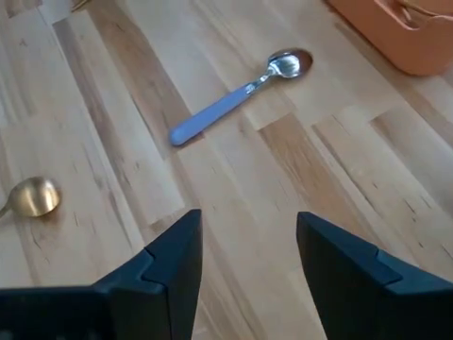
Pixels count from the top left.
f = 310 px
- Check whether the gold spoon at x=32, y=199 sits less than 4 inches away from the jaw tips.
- no
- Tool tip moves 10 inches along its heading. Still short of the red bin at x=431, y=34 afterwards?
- no
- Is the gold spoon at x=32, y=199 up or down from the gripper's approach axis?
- down
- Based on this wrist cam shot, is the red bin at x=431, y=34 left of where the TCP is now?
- no
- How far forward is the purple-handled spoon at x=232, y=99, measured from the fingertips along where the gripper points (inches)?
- about 7.8 inches
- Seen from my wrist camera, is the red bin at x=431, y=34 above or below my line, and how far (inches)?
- 2.8 inches up
